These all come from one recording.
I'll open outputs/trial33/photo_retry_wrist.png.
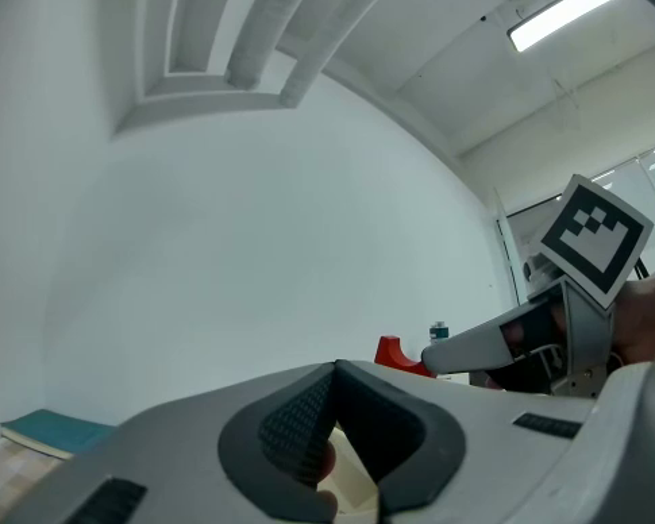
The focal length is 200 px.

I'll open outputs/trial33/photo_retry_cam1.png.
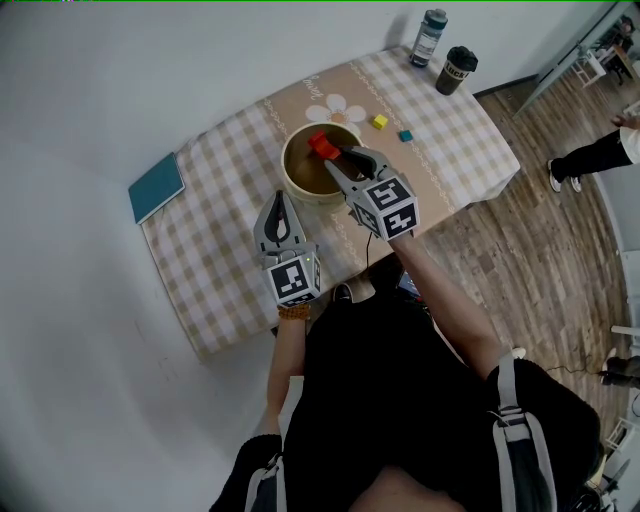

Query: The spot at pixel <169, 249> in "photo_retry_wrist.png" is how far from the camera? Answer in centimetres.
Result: approx. 41.3 cm
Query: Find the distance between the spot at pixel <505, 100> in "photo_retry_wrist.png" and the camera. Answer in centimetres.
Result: approx. 155.8 cm
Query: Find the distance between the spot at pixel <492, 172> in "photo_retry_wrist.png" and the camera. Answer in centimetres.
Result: approx. 214.7 cm
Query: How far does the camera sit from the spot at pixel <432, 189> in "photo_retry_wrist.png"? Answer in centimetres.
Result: approx. 125.7 cm
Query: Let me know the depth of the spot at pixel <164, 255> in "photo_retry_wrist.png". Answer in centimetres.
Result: approx. 40.3 cm
